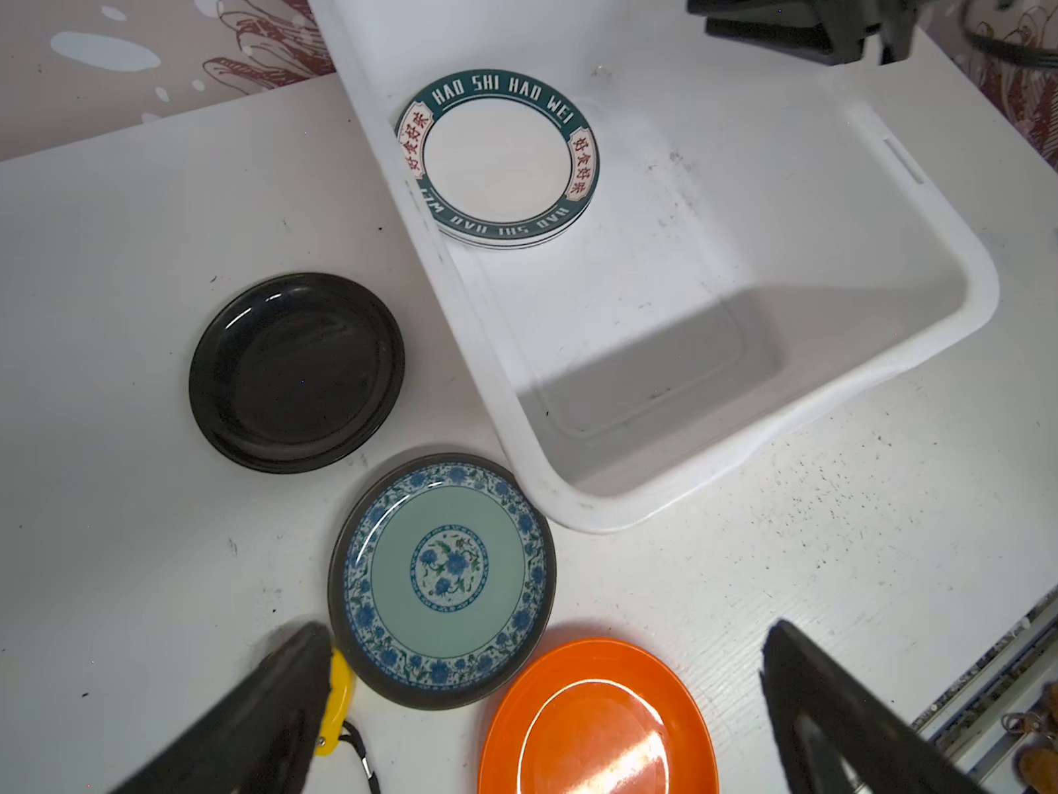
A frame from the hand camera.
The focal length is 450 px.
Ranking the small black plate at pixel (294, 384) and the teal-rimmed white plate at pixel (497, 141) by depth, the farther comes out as the teal-rimmed white plate.
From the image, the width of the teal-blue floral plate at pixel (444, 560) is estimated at 150 mm.
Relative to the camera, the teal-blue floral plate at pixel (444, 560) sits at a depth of 318 mm.
